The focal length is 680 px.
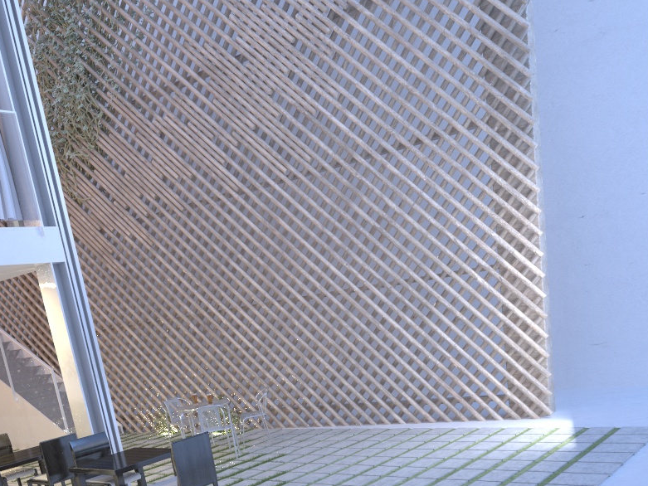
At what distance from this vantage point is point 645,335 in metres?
4.62

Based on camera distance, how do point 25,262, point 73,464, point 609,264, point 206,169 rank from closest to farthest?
point 73,464 → point 25,262 → point 609,264 → point 206,169

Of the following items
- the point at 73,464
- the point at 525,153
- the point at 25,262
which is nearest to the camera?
the point at 73,464

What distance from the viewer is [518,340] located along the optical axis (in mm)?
4149

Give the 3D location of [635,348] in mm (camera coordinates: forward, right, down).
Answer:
(4653, 2097, 678)

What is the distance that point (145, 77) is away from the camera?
556cm

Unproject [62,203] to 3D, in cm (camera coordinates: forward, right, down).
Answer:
(365, -128, -17)

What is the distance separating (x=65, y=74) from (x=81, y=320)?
2.98 m

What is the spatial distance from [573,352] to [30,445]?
4531 mm

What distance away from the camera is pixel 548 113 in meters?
5.09

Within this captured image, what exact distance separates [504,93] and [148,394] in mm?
3546

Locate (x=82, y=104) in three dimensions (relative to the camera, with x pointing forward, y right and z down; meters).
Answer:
(5.93, -1.84, -0.98)

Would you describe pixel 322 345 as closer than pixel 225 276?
Yes

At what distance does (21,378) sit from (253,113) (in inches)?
126

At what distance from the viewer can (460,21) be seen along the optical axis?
4323 mm

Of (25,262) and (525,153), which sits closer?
(25,262)

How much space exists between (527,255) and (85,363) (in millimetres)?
2536

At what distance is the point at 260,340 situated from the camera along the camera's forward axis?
509cm

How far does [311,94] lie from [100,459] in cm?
405

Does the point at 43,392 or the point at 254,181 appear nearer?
the point at 254,181

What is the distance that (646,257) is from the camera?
4.65 meters

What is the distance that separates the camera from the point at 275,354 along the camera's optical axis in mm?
5031

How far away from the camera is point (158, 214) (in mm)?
5714
